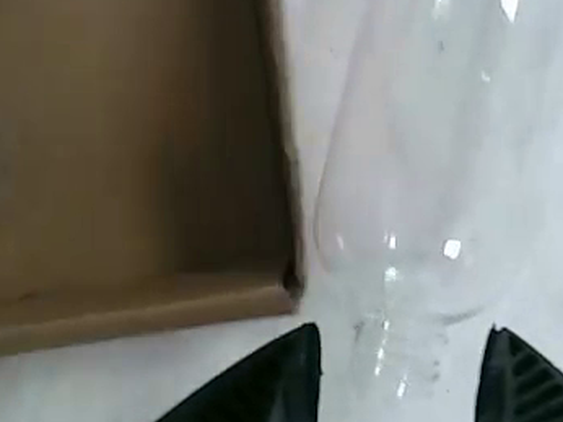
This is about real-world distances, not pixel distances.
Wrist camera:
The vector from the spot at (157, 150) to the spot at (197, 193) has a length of 14 millimeters.
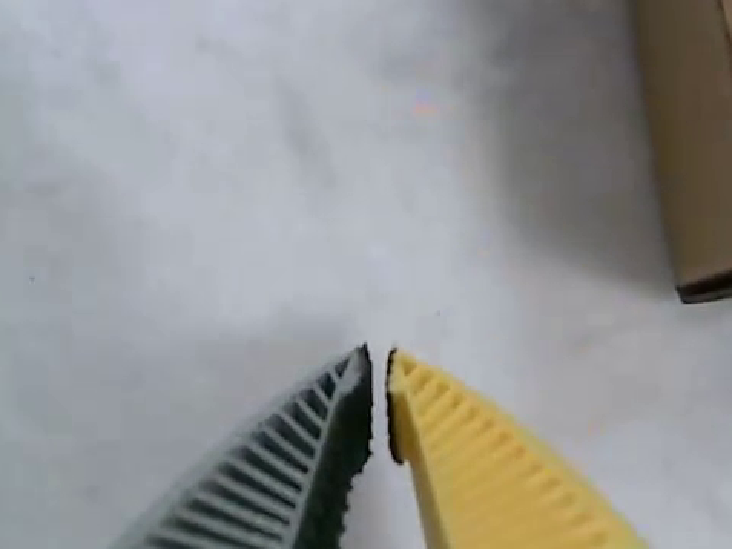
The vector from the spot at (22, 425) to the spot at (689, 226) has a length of 151 millimeters.
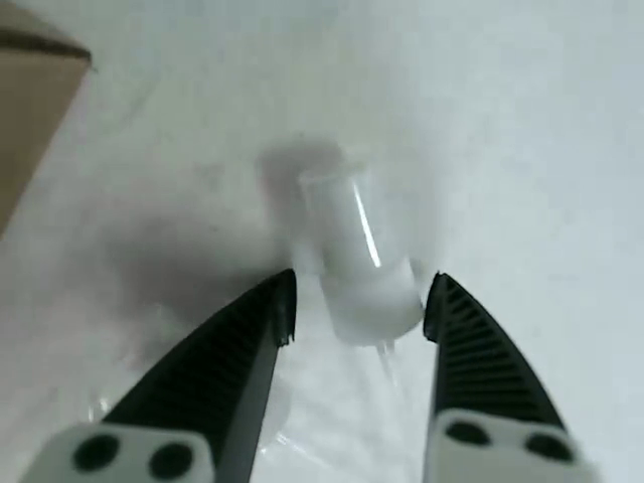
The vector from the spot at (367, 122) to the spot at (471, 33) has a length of 40 millimeters.
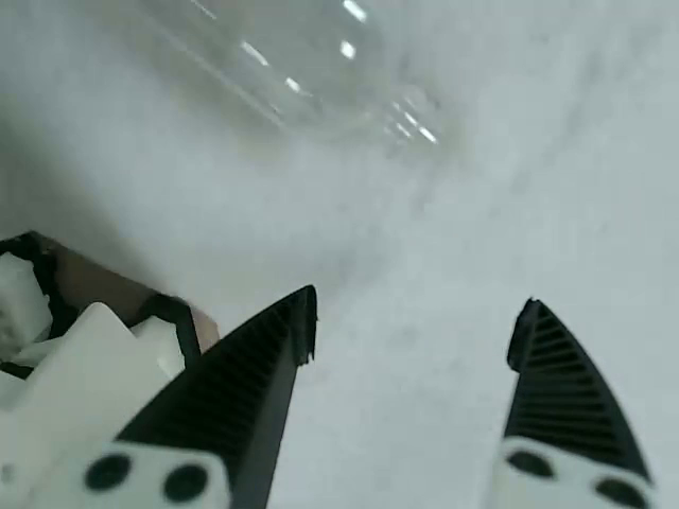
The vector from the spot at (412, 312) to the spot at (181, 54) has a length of 125 millimeters.
